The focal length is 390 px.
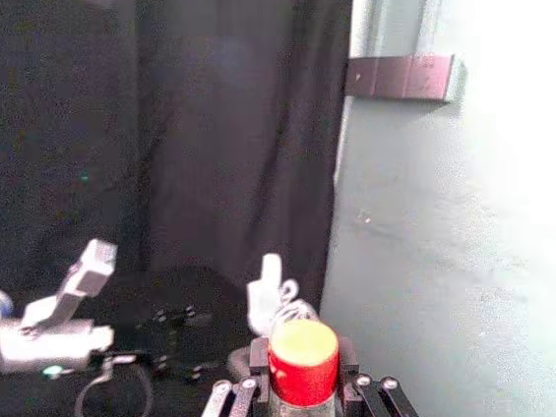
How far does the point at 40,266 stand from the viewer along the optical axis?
789mm

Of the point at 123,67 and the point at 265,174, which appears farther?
the point at 265,174

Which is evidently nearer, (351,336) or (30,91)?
(30,91)

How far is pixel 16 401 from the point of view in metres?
0.498

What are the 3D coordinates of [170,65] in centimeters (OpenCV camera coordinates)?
(-22.2, -29.7, 79.9)

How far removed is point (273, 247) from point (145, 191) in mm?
369

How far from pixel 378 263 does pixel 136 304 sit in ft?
1.839

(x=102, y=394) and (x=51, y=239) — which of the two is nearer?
(x=102, y=394)

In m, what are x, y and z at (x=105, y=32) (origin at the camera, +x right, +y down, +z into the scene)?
(-0.319, -0.326, 0.711)

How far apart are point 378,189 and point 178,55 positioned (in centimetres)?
53.9

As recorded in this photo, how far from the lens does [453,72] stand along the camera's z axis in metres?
0.740

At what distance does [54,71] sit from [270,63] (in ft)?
1.450

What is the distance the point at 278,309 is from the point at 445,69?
60.6 centimetres

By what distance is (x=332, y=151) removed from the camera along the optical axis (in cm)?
99.1

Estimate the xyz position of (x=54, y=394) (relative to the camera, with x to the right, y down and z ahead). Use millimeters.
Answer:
(-303, 253, 518)

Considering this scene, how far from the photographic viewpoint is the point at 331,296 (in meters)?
1.077

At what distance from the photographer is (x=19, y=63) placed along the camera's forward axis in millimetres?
670

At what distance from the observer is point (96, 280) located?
0.371m

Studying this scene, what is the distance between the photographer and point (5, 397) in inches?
19.77

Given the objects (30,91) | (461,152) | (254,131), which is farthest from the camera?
(254,131)

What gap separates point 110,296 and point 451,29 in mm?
871

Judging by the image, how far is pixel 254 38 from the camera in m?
0.858

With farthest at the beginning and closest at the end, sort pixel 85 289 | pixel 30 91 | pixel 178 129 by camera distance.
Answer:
pixel 178 129, pixel 30 91, pixel 85 289
